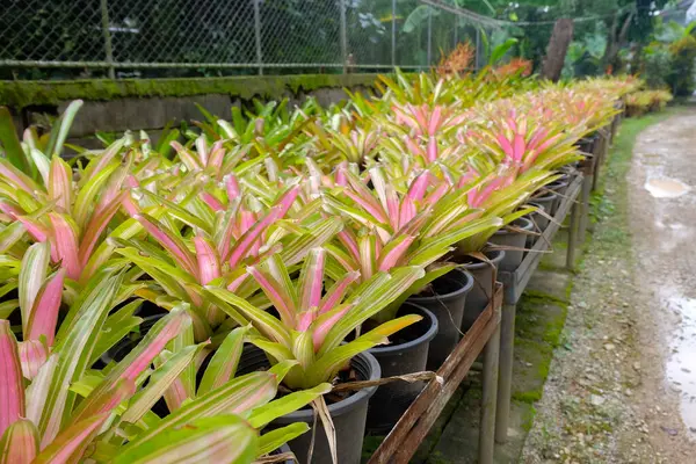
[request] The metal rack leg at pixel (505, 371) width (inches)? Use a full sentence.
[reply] In reality, the metal rack leg at pixel (505, 371) is 1.4 in wide.
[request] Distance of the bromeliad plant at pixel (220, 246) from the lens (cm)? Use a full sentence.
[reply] Seen from the camera, the bromeliad plant at pixel (220, 246) lies at a depth of 131.7 cm.
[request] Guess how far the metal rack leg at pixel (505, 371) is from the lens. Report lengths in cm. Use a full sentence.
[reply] The camera sees the metal rack leg at pixel (505, 371) at a depth of 213.5 cm.
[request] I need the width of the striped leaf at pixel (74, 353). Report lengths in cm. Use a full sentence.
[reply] The real width of the striped leaf at pixel (74, 353) is roughly 4.7 cm.
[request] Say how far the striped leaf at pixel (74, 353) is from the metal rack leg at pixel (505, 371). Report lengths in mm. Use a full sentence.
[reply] The metal rack leg at pixel (505, 371) lies at a distance from the striped leaf at pixel (74, 353) of about 1444 mm.
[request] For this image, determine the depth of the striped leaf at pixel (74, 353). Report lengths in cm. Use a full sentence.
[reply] The striped leaf at pixel (74, 353) lies at roughly 96.7 cm from the camera.
